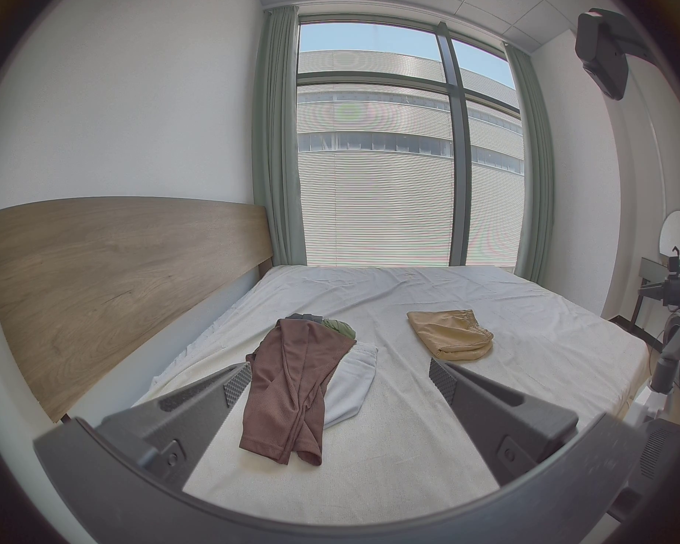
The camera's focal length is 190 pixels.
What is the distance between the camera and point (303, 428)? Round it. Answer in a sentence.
I'd say 0.3 m.

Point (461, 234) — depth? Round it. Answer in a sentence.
It's about 1.5 m away.

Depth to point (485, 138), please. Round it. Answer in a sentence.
That's 1.2 m.

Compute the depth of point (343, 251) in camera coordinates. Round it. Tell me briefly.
Depth: 1.6 m.

